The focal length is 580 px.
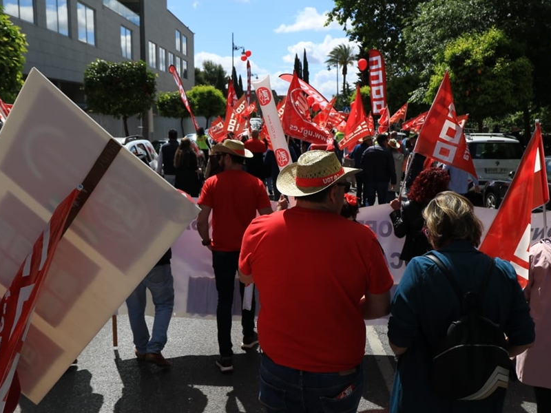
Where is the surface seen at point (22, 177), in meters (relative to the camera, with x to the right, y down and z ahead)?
(-0.87, -0.10, 1.98)

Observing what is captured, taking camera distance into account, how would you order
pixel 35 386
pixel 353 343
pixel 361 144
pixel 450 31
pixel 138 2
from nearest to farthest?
pixel 35 386 < pixel 353 343 < pixel 361 144 < pixel 450 31 < pixel 138 2

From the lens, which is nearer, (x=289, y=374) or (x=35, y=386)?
(x=35, y=386)

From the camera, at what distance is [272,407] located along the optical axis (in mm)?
2621

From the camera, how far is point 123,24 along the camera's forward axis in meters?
38.2

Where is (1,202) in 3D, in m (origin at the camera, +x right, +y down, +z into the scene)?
(-0.96, -0.02, 2.02)

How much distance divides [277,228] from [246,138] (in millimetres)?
10456

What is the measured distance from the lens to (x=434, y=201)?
2.58 meters

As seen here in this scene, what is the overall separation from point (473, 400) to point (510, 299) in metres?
0.45

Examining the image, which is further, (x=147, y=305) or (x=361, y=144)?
(x=361, y=144)

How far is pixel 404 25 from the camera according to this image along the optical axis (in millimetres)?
27560

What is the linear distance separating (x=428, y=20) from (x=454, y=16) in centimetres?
116

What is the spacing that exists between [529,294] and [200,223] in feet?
8.39

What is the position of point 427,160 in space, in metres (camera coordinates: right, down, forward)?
(2.27, -0.70, 8.72)

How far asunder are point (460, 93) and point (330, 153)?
1623 centimetres

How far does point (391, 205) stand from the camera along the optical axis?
5138 millimetres

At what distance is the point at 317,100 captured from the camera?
13387 mm

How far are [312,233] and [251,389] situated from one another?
88.9 inches

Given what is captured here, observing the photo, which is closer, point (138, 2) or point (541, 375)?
point (541, 375)

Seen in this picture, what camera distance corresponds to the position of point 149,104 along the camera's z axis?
30.2 m

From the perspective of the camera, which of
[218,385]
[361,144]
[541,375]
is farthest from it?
[361,144]

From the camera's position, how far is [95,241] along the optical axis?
1978 mm

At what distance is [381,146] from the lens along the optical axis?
38.1ft
